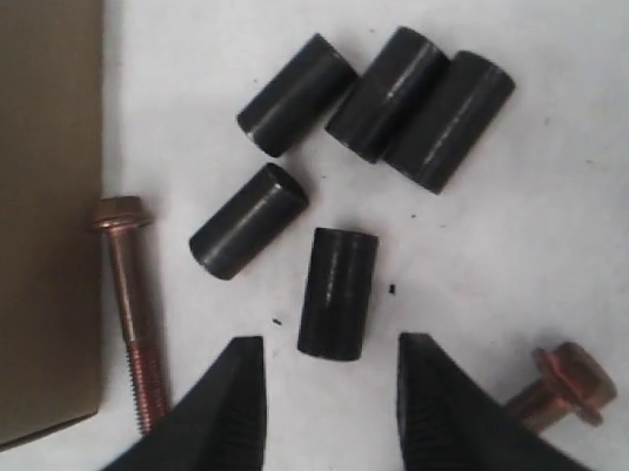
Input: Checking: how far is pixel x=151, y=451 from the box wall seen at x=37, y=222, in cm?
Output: About 11.6 centimetres
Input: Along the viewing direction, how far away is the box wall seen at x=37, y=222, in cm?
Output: About 17.2 centimetres
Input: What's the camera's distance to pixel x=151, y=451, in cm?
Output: About 7.7 centimetres
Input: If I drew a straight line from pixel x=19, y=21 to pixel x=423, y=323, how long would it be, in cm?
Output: About 14.4 centimetres
